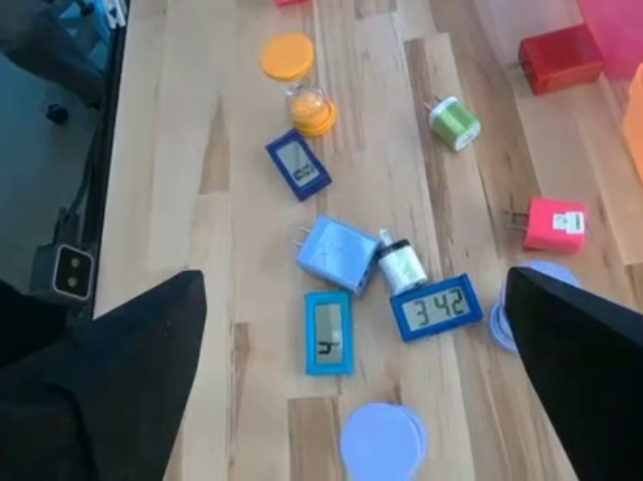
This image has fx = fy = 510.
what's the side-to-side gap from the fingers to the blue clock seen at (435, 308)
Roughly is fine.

Right 78 mm.

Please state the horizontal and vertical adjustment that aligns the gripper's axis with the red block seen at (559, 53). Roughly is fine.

Right 194 mm, then up 23 mm.

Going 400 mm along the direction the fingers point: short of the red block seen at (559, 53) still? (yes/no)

No.

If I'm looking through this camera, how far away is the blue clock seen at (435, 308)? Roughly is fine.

382 mm.

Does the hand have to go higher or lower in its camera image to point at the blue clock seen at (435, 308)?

Down.

